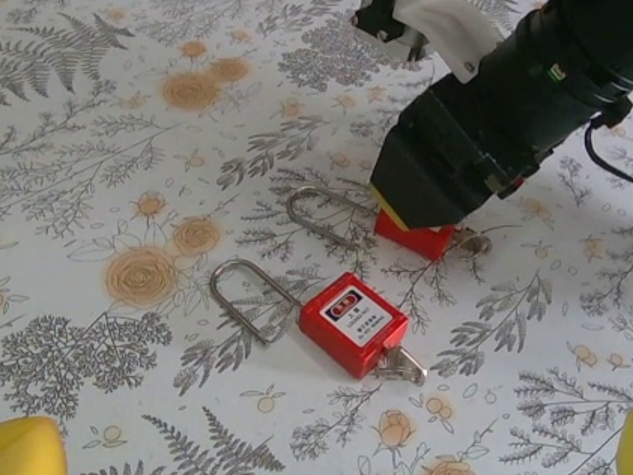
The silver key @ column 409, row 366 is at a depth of 30 cm.
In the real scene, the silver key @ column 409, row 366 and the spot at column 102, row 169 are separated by 23 cm, point to point.
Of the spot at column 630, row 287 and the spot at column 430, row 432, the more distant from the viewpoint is the spot at column 630, row 287.
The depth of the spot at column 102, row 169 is 38 cm.
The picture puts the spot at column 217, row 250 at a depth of 35 cm.
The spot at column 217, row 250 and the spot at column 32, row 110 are 18 cm apart.
